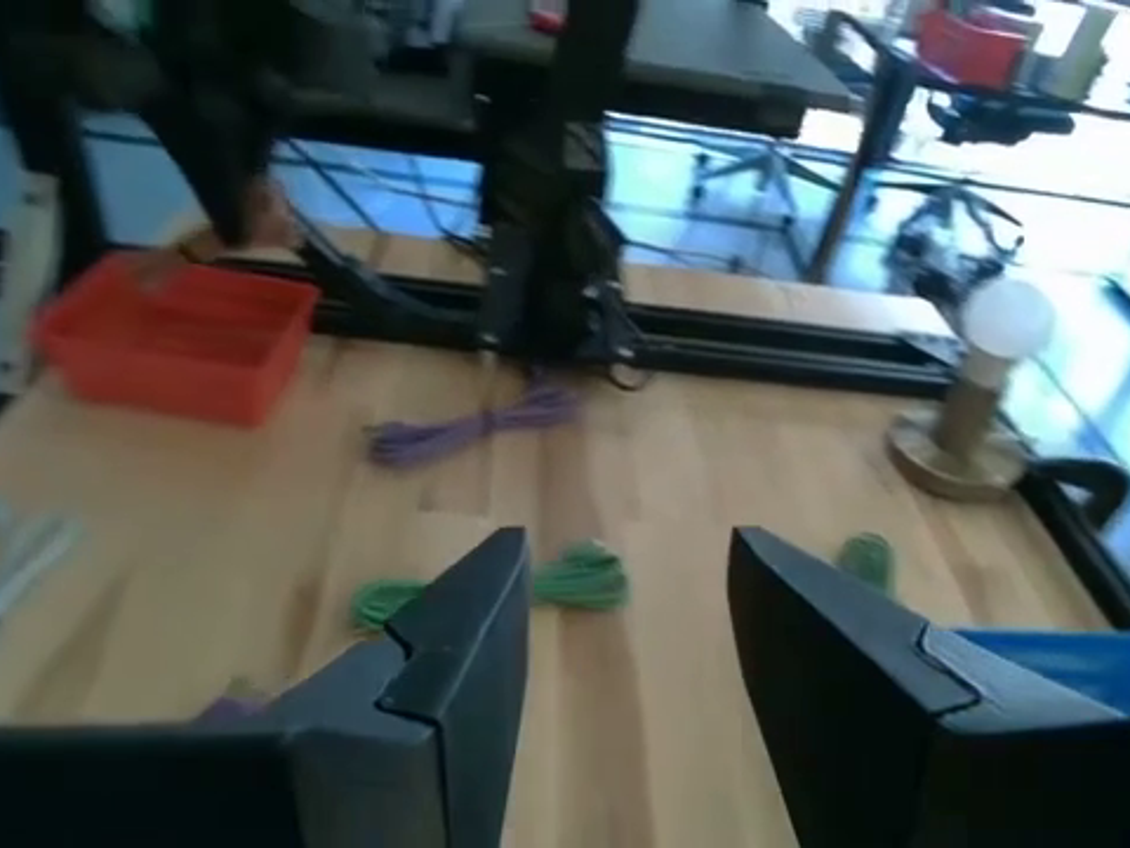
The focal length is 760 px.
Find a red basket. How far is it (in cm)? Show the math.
Location: (968, 50)
Edges: (919, 36), (1015, 66)
Span in pixels = sqrt((1015 - 919)^2 + (66 - 36)^2) = 101 px
Physical span ≈ 27.9 cm
Distance from the camera = focal length * physical span / span in pixels = 760 * 27.9 / 101 = 209.9 cm
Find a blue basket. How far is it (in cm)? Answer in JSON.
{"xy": [1126, 670], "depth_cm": 40.9}
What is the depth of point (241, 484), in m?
0.479
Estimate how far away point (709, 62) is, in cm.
89.1
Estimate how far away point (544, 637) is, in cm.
42.6
